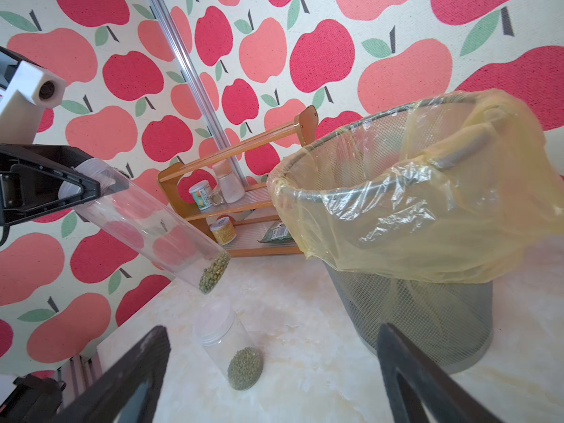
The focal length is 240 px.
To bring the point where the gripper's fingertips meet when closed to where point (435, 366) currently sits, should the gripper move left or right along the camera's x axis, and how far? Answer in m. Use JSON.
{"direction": "right", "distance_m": 0.051}

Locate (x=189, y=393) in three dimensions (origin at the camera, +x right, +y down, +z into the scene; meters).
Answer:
(-0.166, 0.300, 0.419)

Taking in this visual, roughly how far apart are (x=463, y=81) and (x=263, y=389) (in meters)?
0.634

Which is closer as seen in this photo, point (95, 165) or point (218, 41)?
point (95, 165)

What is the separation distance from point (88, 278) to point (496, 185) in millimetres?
903

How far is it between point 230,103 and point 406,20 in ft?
1.928

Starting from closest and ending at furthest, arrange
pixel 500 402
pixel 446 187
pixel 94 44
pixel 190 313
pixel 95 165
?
1. pixel 446 187
2. pixel 95 165
3. pixel 500 402
4. pixel 190 313
5. pixel 94 44

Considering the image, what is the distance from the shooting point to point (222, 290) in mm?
636

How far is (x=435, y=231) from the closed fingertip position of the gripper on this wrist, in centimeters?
15.1

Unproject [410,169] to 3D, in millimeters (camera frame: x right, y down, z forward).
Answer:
(92, -29, 175)

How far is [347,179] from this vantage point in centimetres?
40.9

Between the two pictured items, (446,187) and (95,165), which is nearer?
(446,187)

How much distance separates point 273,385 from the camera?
37.5 cm

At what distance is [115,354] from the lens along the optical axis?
1.935 feet

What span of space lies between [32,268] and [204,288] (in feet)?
2.191

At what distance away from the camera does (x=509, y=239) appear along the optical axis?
0.191 metres

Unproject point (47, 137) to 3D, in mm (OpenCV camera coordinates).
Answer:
(-634, -186, 597)

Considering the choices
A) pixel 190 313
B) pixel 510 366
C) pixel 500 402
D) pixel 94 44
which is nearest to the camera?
pixel 500 402

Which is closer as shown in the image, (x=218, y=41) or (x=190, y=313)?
(x=190, y=313)

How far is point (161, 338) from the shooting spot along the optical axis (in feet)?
0.296

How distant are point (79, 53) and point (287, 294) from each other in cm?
85.6

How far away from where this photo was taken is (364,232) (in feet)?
0.655

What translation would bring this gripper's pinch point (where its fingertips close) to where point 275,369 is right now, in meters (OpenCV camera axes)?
(-0.008, 0.192, 0.298)

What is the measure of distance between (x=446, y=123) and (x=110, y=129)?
2.797 ft

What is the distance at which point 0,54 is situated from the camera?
184 millimetres

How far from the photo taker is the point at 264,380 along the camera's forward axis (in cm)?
38.7

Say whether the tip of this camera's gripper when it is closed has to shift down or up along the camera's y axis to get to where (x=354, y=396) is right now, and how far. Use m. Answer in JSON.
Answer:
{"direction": "down", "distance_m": 0.178}
